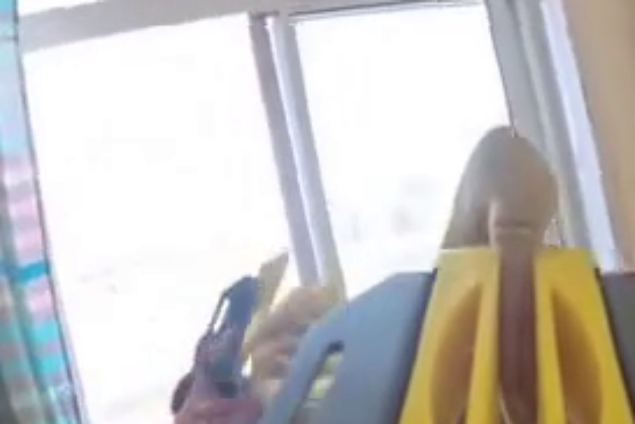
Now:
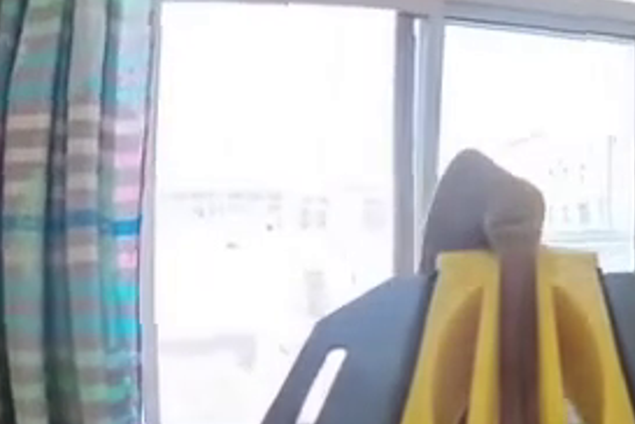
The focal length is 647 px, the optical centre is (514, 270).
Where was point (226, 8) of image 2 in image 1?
[86, 44]
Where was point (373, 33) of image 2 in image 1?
[229, 40]
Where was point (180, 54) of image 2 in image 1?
[49, 97]
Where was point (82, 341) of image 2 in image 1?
[14, 385]
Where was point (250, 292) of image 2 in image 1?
[162, 314]
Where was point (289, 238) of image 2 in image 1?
[189, 253]
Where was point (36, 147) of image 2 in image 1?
out of view
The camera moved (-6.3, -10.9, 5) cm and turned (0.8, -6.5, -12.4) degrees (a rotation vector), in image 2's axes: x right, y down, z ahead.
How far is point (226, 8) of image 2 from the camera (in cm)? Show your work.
Same point in image 1: (86, 44)
Lens distortion: too large to triangulate
Estimated depth ≈ 163.0 cm
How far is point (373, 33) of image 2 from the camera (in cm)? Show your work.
Same point in image 1: (229, 40)
Lens distortion: too large to triangulate
Estimated depth ≈ 176.5 cm
